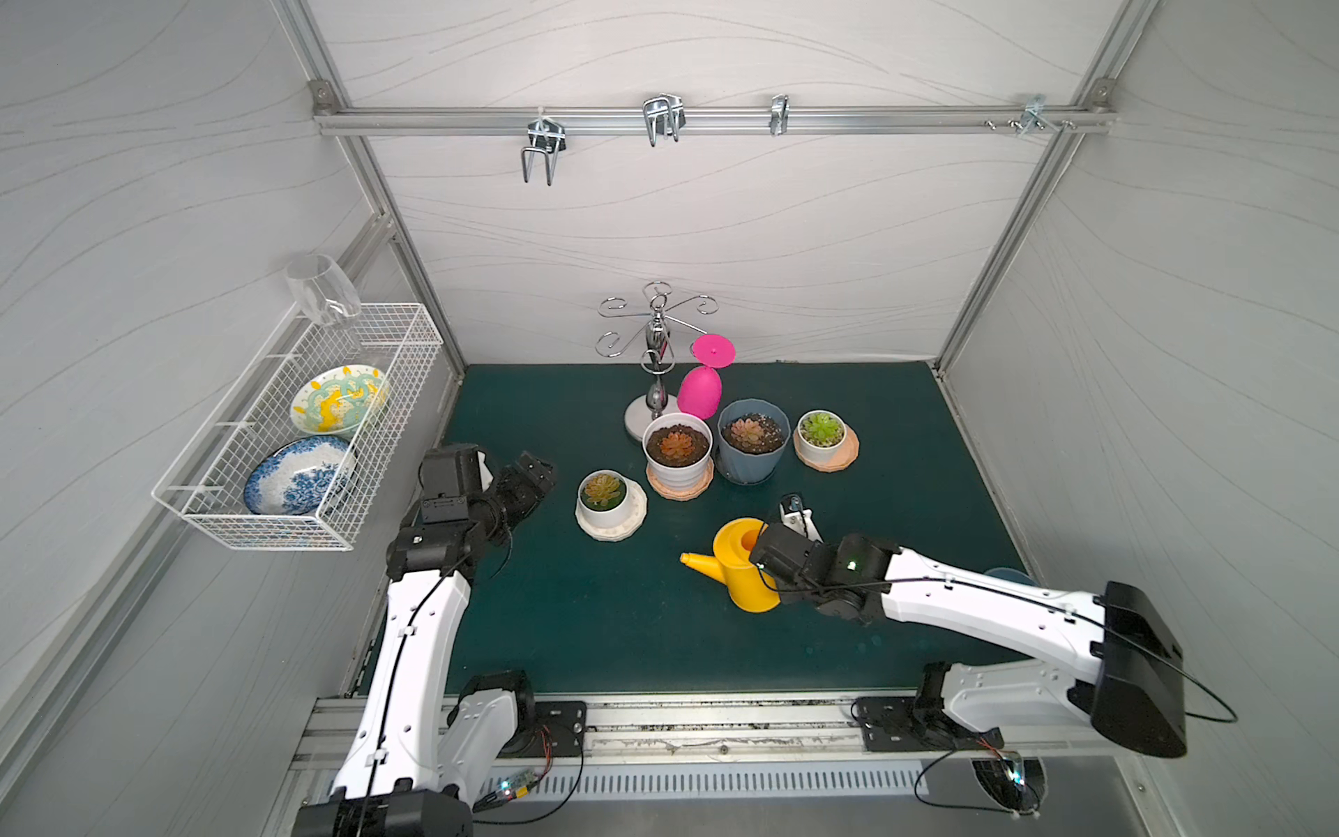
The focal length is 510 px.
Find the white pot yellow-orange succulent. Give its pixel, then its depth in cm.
(604, 496), 92.0 cm
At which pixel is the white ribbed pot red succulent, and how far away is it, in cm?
(678, 445), 95.8 cm
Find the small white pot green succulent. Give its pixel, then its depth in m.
(821, 432), 0.983 m
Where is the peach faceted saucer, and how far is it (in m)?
(849, 450), 1.080 m
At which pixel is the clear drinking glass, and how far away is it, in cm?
(321, 293), 71.6 cm
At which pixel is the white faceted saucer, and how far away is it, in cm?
(637, 513), 98.1 cm
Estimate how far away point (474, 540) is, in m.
0.54
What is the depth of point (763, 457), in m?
0.94
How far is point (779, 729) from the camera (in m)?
0.76
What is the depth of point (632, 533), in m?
0.95
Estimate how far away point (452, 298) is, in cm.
111.4
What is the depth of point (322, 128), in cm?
80.2
